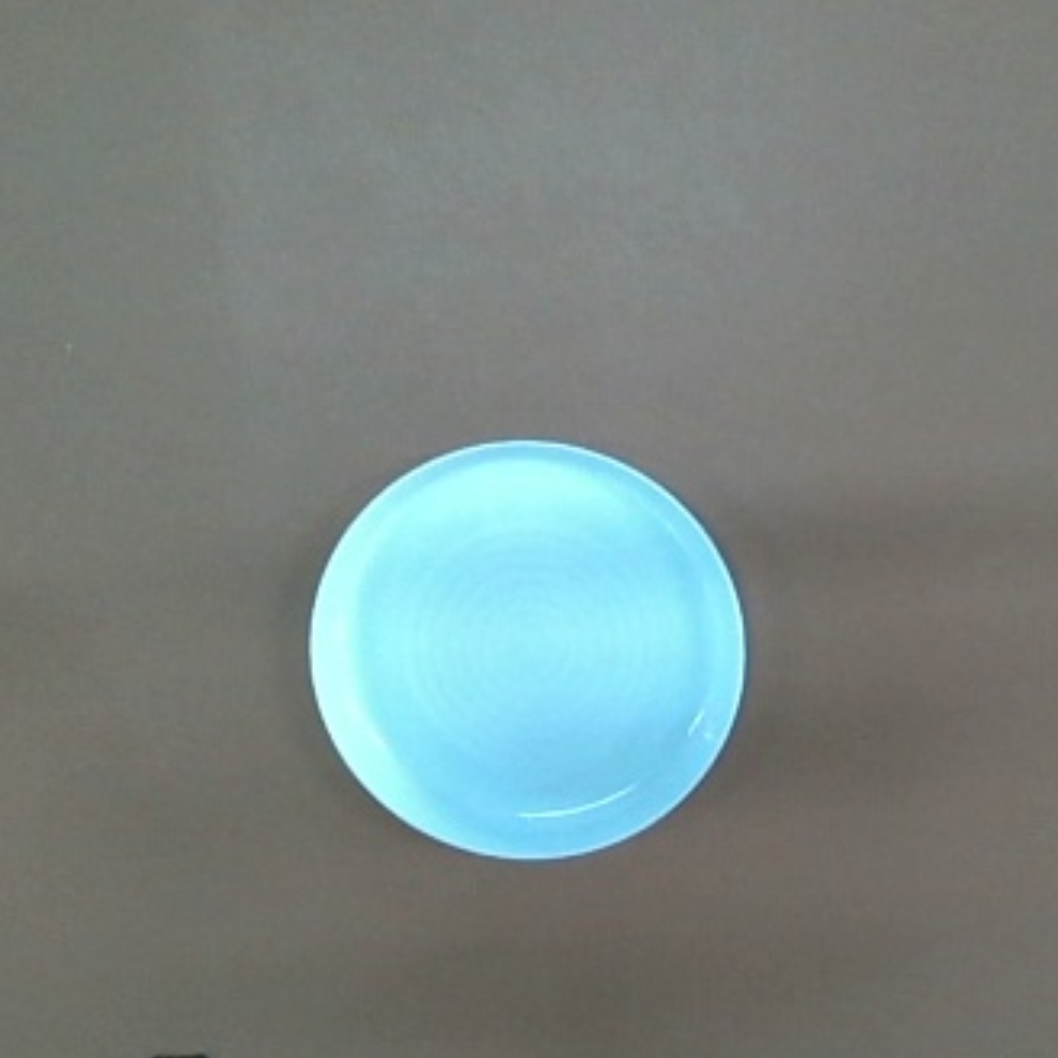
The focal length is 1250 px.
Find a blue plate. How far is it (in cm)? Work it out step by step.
Position in the image: (525, 635)
Edge pixels: (310, 649), (744, 649)
Size in pixels = 744 - 310 = 434 px
Actual size ≈ 18.6 cm
Distance from the camera = focal length × actual size / size in pixels = 1250 × 18.6 / 434 = 53.6 cm
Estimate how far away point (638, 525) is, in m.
0.534
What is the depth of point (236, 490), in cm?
52.9
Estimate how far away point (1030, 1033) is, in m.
0.608
